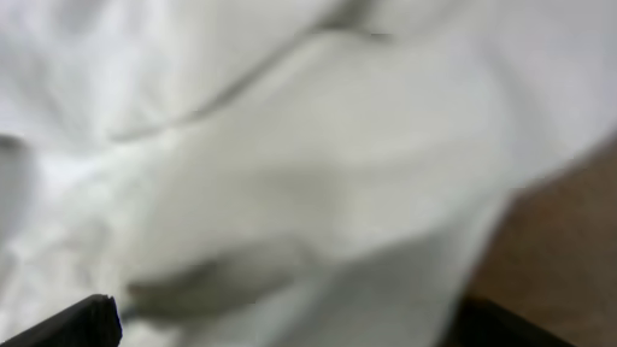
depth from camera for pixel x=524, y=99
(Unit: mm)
100 mm
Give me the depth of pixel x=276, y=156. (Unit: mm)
112 mm
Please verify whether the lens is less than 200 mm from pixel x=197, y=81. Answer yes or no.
yes
